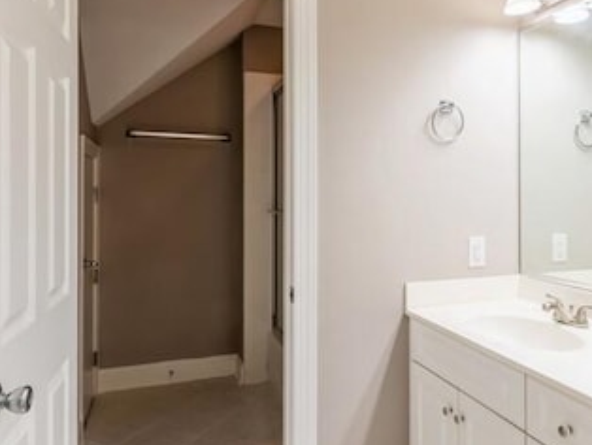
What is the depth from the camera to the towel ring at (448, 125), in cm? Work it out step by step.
Edge pixels: (445, 99), (445, 145)
Actual span across the view ≈ 18.9 cm
Apparent span = 145 − 99 = 46 px
Focal length ≈ 520 px
Distance from the camera = focal length × actual span ÷ apparent span = 520 × 18.9 ÷ 46 = 213.7 cm
